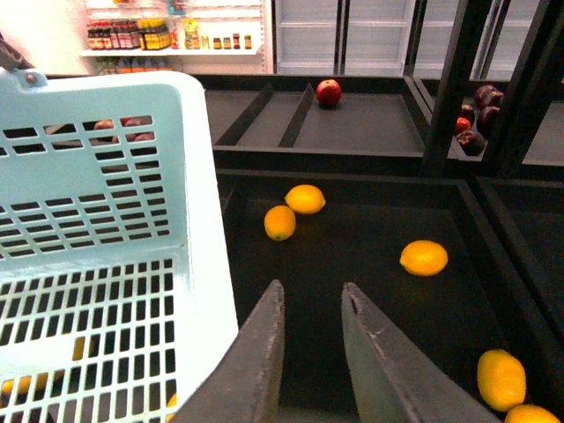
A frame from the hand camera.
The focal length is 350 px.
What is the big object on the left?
A pale plastic basket with slots

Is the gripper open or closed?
The gripper is open, with a gap between its fingers.

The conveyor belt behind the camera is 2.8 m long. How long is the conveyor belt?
2.8 m

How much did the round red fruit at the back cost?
I can't tell its price from the photo.

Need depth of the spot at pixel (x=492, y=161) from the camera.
32.5 inches.

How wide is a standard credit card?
About 8.6 cm

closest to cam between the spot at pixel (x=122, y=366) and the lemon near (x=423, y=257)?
The spot at pixel (x=122, y=366).

